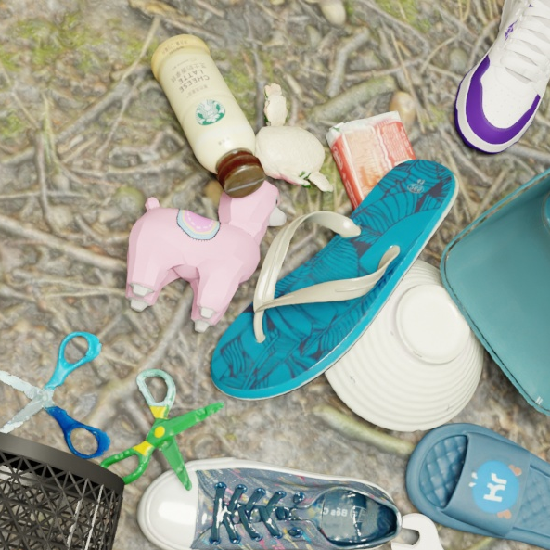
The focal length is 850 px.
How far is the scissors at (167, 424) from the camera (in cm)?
72.9
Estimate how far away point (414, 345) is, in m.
0.758
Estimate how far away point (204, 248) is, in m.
0.735
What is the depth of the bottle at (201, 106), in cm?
76.6
